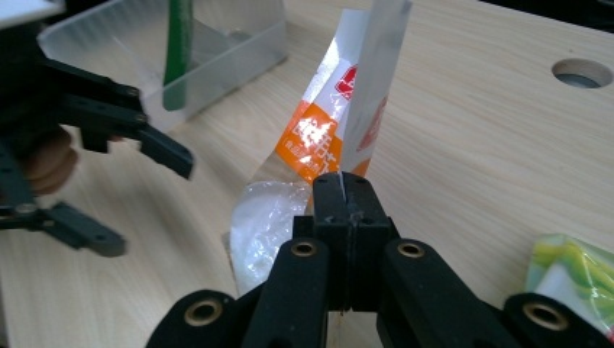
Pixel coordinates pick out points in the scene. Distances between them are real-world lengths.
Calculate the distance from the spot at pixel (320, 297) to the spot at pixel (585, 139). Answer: From the spot at pixel (320, 297) to the spot at pixel (585, 139) it is 30.4cm.
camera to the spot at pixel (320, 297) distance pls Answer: The range from the camera to the spot at pixel (320, 297) is 5.5cm.
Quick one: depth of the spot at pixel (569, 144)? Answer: The spot at pixel (569, 144) sits 25.4cm from the camera.
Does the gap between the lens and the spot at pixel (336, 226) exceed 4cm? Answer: Yes
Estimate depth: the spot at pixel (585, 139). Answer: In camera coordinates, the spot at pixel (585, 139) has a depth of 25.4cm.
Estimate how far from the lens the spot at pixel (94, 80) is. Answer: Relative to the camera, the spot at pixel (94, 80) sits at a depth of 20.1cm.
